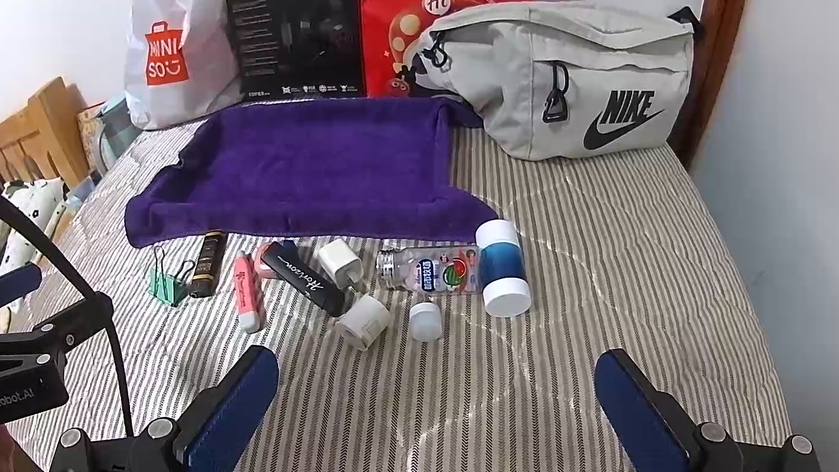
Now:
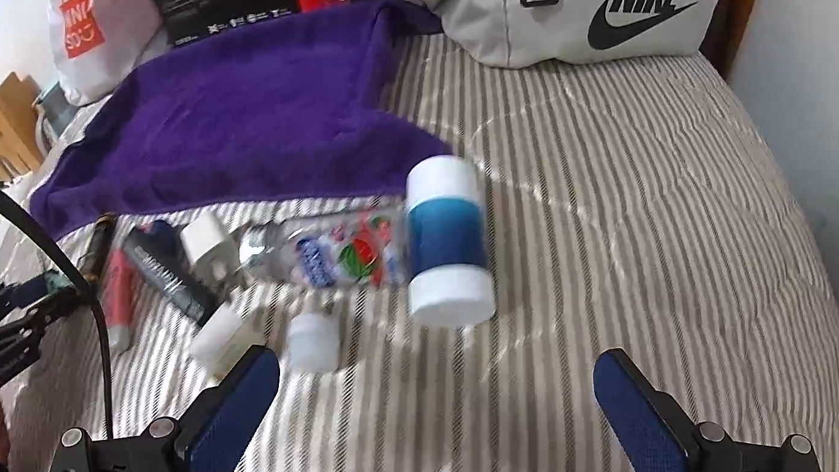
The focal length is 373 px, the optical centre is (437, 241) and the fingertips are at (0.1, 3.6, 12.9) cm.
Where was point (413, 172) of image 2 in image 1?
[481, 228]
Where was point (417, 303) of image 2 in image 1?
[491, 297]
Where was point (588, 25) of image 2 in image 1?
[584, 134]
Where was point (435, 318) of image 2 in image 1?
[497, 309]
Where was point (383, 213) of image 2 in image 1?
[469, 249]
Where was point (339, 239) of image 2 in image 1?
[445, 262]
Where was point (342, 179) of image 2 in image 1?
[431, 229]
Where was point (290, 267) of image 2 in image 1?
[404, 278]
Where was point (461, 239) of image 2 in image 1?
[514, 264]
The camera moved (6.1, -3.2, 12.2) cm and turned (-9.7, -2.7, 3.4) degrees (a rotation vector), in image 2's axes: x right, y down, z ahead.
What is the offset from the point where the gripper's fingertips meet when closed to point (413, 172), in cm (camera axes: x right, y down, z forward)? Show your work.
In image 1: (481, 228)
Lens distortion: small
With the camera's turn undone = (481, 228) rotated by (9.7, 2.7, -3.4) degrees = (497, 160)
Parallax in x = 497 − 413 = 84 px
Pixels from centre = 497 − 437 = 60 px
Depth = (focal length × move right − pixels from centre × move ahead) ÷ parallax = (373 × 6.1 − 60 × 12.2) ÷ 84 = (2275.3 − 732) ÷ 84 = 1543.3 ÷ 84 = 18.4 cm
Right of the camera = (x − centre x) × depth ÷ focal length = (413 − 437) × 18.4 ÷ 373 = -1.2 cm
Down from the camera = (y − centre y) × depth ÷ focal length = (172 − 241) × 18.4 ÷ 373 = -3.4 cm
Offset = (right, down, depth) − fingertips = (-1.2, -3.4, 18.4) − (0.1, 3.6, 12.9) = (-1.3, -7.0, 5.5) cm
Between the fingers? no
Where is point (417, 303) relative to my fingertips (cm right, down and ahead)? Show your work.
In image 1: (491, 297)
Lens distortion: small
With the camera's turn undone = (491, 297) rotated by (9.7, 2.7, -3.4) degrees = (510, 230)
Parallax in x = 510 − 417 = 93 px
Pixels from centre = 510 − 437 = 73 px
Depth = (focal length × move right − pixels from centre × move ahead) ÷ parallax = (373 × 6.1 − 73 × 12.2) ÷ 93 = (2275.3 − 890.6) ÷ 93 = 1384.7 ÷ 93 = 14.9 cm
Right of the camera = (x − centre x) × depth ÷ focal length = (417 − 437) × 14.9 ÷ 373 = -0.8 cm
Down from the camera = (y − centre y) × depth ÷ focal length = (303 − 241) × 14.9 ÷ 373 = 2.5 cm
Offset = (right, down, depth) − fingertips = (-0.8, 2.5, 14.9) − (0.1, 3.6, 12.9) = (-0.9, -1.1, 2.0) cm
Between the fingers? no
